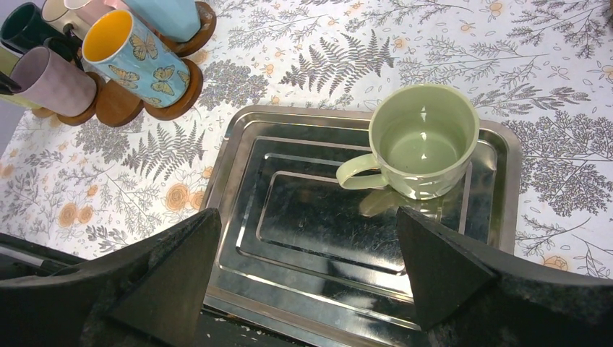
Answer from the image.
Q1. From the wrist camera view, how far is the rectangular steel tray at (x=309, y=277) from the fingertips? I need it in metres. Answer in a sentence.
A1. The distance from the fingertips to the rectangular steel tray at (x=309, y=277) is 0.21 metres.

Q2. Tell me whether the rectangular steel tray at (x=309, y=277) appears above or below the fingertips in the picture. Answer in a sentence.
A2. The rectangular steel tray at (x=309, y=277) appears below the fingertips in the picture.

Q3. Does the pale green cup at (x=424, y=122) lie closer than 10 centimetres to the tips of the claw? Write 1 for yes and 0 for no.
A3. 0

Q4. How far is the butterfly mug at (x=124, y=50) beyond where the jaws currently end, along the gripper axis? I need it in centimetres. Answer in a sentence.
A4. In the pointing direction, the distance still to close between the jaws and the butterfly mug at (x=124, y=50) is 28 centimetres.

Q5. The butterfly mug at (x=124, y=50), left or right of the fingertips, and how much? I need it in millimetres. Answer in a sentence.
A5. The TCP must translate sideways to align with the butterfly mug at (x=124, y=50), by 226 millimetres left.

